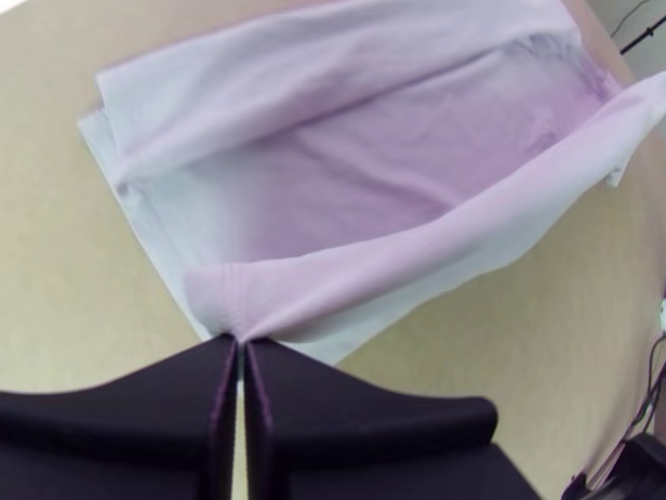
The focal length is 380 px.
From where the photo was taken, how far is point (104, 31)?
231mm

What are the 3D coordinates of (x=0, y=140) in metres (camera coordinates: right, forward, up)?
(-0.249, 0.193, 0.087)

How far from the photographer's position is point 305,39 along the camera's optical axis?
0.282 metres

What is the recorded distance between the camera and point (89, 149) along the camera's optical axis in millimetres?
216

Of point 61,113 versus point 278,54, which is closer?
point 61,113

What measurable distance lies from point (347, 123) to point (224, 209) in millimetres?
115

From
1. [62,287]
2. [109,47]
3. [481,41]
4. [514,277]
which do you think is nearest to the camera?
[62,287]

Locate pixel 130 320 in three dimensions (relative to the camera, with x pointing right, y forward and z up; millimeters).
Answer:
(-127, 211, -47)

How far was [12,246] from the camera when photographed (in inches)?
7.45

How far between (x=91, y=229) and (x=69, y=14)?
21.4cm

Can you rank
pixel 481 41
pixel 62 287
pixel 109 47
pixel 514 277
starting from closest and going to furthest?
pixel 62 287 < pixel 109 47 < pixel 514 277 < pixel 481 41

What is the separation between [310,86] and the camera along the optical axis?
10.76 inches

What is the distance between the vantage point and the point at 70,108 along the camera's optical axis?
215 millimetres

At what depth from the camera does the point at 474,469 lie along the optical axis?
0.132ft

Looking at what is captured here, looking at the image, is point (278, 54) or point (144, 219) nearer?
point (144, 219)

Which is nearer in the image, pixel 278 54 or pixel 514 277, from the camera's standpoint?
pixel 278 54

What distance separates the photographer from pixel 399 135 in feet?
0.945

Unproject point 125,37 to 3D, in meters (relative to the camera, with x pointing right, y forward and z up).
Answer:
(-0.160, 0.236, 0.178)

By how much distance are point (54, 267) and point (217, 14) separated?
0.245 m

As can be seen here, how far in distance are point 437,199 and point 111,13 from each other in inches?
12.56

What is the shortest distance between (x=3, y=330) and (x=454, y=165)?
0.371 meters

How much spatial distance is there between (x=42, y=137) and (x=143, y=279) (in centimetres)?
13.8

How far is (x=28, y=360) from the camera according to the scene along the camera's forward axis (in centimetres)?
18.3
